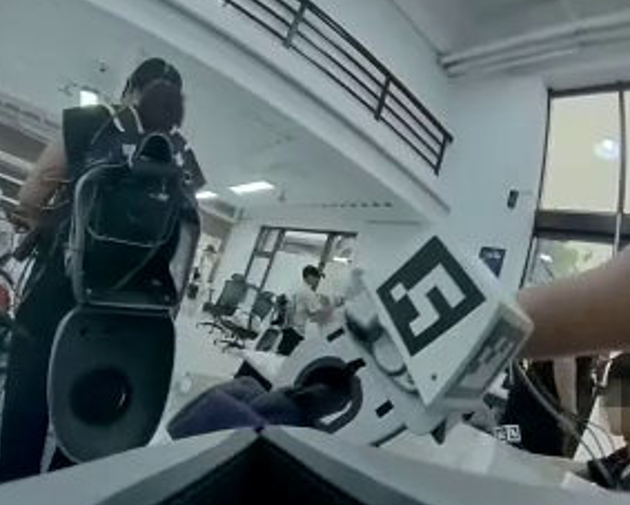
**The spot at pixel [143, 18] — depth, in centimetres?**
195.4

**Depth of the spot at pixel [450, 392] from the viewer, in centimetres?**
17.5

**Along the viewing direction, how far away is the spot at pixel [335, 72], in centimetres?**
331.1

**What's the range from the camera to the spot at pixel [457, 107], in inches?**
181.5

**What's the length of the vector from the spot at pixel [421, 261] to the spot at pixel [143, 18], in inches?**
108.4

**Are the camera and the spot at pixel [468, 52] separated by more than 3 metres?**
Yep.

